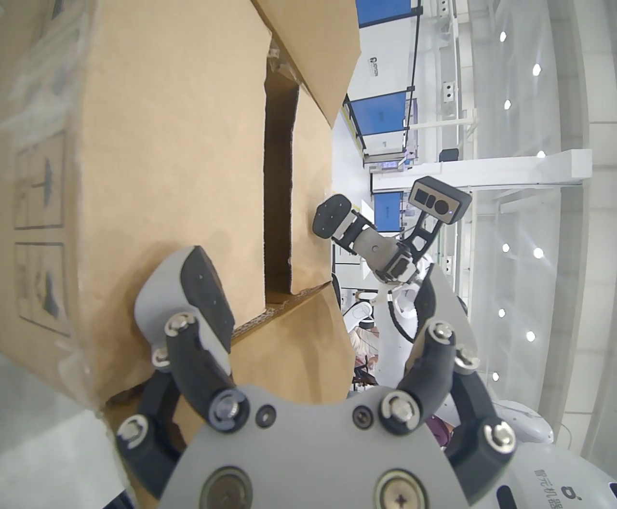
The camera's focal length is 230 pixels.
[INFO] spatial distance pixel (151, 264) to pixel (251, 82) (meters): 0.14
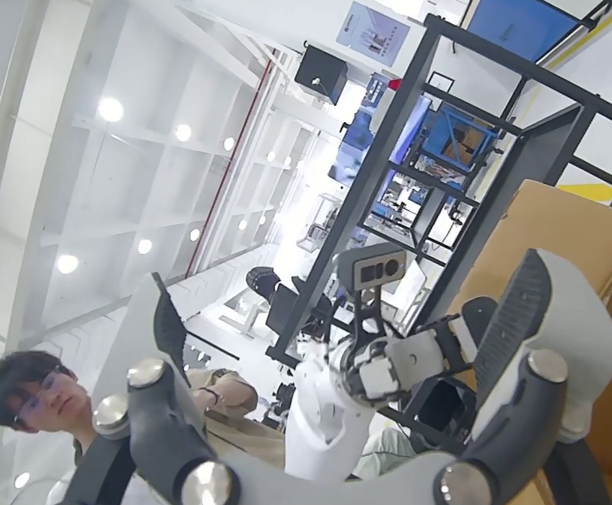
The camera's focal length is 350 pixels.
[INFO] spatial distance pixel (449, 68) to pixel (98, 76) (meters): 3.26
